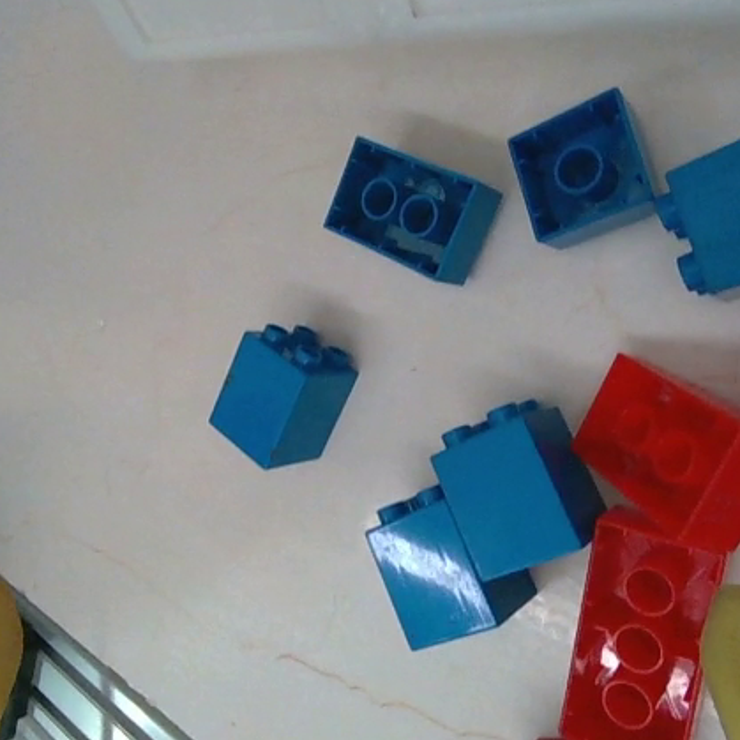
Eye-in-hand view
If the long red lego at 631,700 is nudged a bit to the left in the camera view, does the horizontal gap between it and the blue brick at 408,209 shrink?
yes
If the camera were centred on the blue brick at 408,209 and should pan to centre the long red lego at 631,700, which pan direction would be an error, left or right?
left
